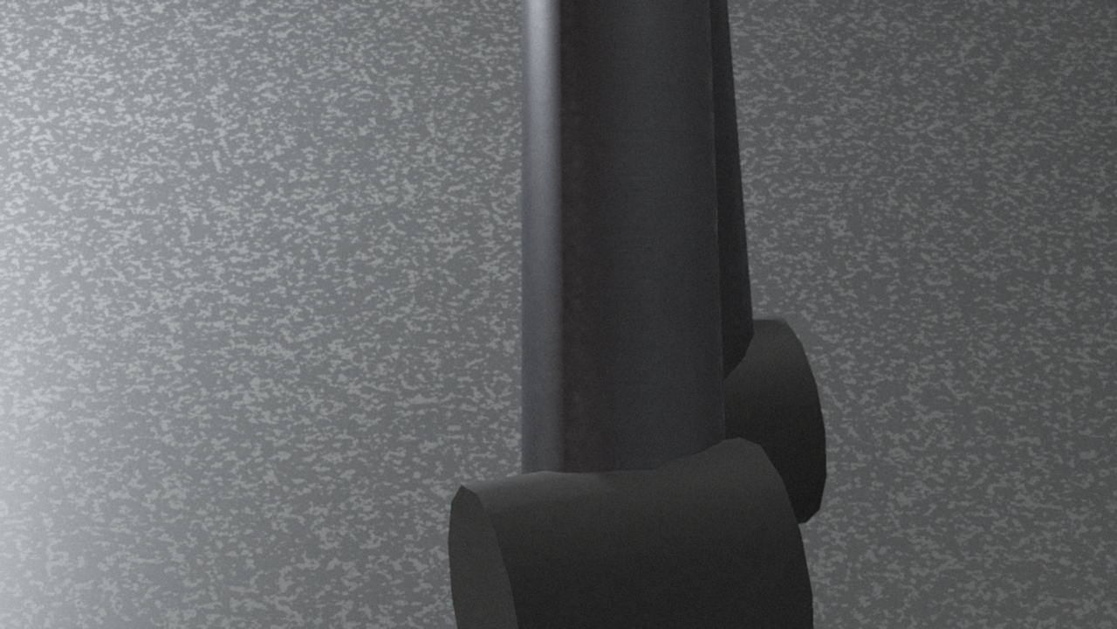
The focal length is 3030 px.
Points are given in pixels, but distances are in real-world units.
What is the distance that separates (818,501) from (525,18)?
0.23 metres

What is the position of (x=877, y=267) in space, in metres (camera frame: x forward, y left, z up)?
(1.427, -0.150, 0.022)

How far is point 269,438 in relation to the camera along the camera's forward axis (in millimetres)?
1302

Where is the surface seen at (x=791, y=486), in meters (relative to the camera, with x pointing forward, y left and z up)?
(1.032, -0.080, -0.058)

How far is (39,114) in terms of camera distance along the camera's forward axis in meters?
1.54

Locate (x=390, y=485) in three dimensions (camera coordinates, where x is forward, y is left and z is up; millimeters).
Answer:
(1274, 71, -72)

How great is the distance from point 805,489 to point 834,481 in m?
0.25

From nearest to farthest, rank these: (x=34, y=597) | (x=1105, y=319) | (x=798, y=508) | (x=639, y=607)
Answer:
(x=639, y=607) < (x=798, y=508) < (x=34, y=597) < (x=1105, y=319)

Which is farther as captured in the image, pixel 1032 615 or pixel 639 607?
pixel 1032 615

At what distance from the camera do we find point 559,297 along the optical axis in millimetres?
844

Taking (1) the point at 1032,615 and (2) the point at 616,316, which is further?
(1) the point at 1032,615

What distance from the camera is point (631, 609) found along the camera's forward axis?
78.7cm

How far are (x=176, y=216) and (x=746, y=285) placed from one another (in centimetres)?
49.1

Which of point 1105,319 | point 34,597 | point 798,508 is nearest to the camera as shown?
point 798,508

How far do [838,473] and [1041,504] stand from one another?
8.6cm

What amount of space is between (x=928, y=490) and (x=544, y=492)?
1.645ft

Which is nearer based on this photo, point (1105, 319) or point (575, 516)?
point (575, 516)

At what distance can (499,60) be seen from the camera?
5.233 ft

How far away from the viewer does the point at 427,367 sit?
4.428 ft

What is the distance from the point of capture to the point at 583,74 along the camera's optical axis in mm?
875

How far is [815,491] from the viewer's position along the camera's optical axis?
1.04 meters

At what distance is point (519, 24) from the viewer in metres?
1.63

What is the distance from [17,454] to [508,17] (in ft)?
1.51
